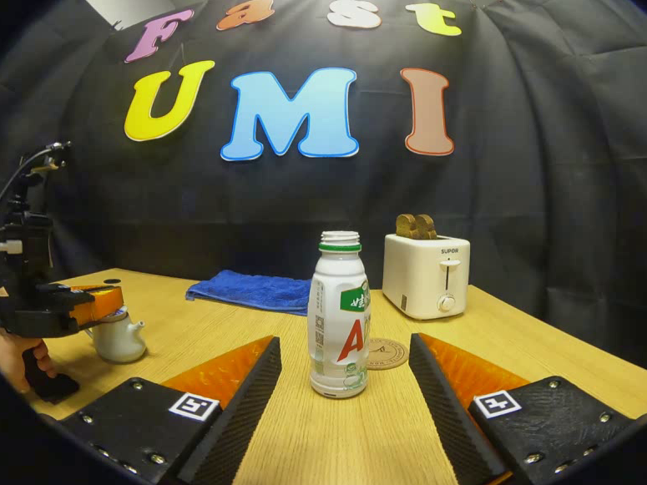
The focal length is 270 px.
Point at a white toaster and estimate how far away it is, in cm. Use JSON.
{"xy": [426, 263], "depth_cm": 43.6}
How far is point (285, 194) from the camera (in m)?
0.64
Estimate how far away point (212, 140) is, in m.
0.63
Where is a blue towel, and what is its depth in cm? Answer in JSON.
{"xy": [277, 295], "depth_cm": 50.4}
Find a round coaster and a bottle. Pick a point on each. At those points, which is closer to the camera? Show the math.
Round coaster: pixel (388, 353), depth ≈ 33.5 cm
Bottle: pixel (340, 299), depth ≈ 22.9 cm
Depths: 22.9 < 33.5
Closer to the camera: bottle
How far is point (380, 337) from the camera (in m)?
0.39
